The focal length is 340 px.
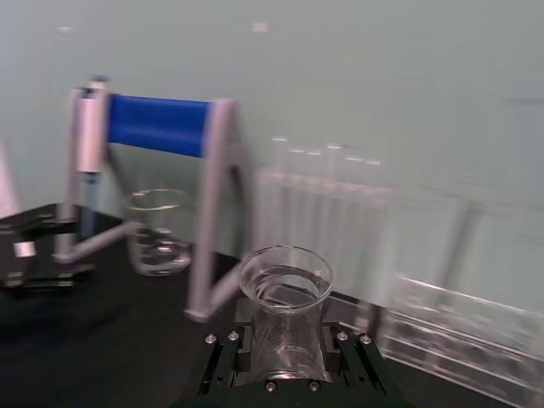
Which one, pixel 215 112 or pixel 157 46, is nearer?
pixel 215 112

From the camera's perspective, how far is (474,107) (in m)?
0.341

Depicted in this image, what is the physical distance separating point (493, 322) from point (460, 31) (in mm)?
319

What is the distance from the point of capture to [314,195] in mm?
431

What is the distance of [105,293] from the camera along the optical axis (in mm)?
470

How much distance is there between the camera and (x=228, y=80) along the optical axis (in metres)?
0.474

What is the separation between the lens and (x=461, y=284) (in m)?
0.404

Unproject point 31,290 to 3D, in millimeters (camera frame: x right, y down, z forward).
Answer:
(-231, 83, 321)

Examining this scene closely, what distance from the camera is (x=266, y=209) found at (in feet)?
1.442

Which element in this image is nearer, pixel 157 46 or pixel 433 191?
pixel 433 191

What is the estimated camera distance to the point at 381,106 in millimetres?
386

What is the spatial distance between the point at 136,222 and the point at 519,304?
0.501m

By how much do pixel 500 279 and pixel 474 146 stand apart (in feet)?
0.517

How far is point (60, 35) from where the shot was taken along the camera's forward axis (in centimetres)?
61.0

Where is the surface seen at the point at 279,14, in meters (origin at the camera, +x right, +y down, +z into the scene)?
(0.011, -0.233, 0.409)

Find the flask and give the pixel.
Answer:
(286, 307)

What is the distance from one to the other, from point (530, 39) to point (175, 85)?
44.5cm
